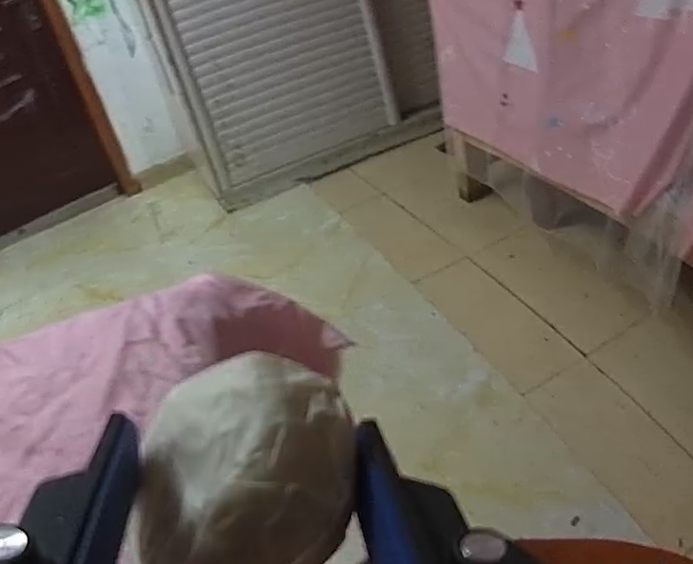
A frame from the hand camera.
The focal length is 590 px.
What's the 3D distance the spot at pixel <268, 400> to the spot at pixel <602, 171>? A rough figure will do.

130 cm

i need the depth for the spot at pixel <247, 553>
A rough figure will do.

9 cm

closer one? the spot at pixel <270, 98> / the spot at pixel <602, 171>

The spot at pixel <602, 171>

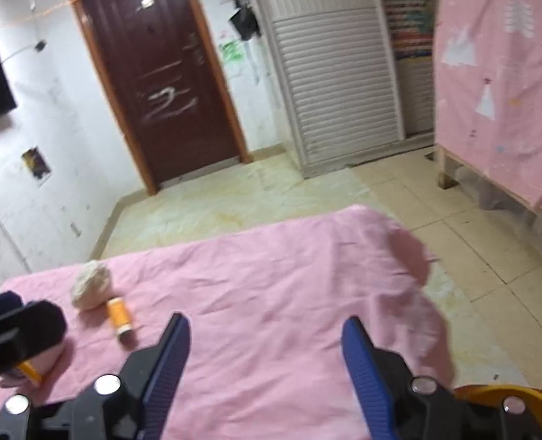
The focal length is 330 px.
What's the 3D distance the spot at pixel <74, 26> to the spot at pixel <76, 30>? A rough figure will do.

4 cm

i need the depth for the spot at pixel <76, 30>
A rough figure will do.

182 cm

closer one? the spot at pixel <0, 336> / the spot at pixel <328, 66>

The spot at pixel <0, 336>

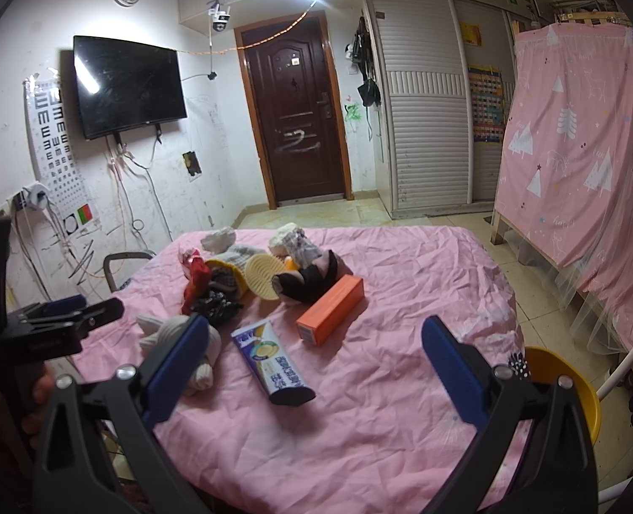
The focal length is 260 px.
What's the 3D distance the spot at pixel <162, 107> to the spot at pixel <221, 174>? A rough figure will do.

104 cm

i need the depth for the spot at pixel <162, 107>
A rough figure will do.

119 cm

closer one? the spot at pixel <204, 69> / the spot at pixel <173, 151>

The spot at pixel <173, 151>

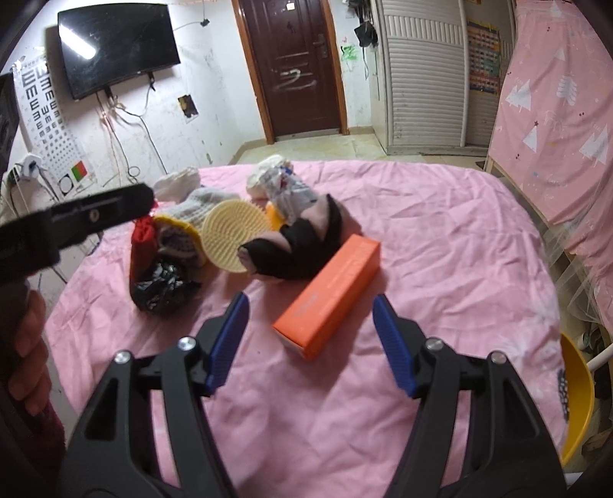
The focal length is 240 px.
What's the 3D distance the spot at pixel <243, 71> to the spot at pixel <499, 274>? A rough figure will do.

259 cm

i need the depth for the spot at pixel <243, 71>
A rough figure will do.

186 cm

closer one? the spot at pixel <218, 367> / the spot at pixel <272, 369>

The spot at pixel <218, 367>

